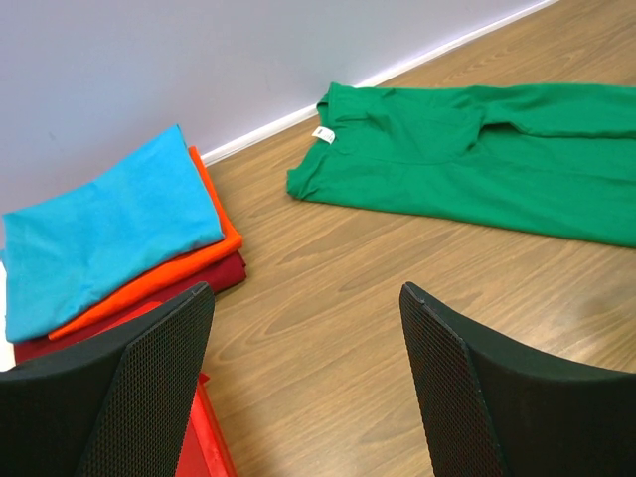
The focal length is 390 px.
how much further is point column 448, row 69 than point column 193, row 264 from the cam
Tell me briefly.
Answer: 189 millimetres, approximately.
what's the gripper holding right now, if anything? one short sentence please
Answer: the gripper isn't holding anything, its fingers are open and empty.
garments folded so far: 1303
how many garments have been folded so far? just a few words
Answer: 1303 garments
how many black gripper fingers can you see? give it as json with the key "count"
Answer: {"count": 2}
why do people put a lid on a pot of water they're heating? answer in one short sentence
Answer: a lid keeps the heat in so the water boils faster.
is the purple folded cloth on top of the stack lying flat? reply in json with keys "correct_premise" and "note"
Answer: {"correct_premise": false, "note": "the folded cloth on top of the stack is bright blue, not purple"}
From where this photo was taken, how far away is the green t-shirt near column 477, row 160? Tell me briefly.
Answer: About 496 millimetres from the camera.
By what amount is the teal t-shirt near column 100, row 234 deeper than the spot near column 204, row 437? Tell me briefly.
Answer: That's about 161 millimetres.
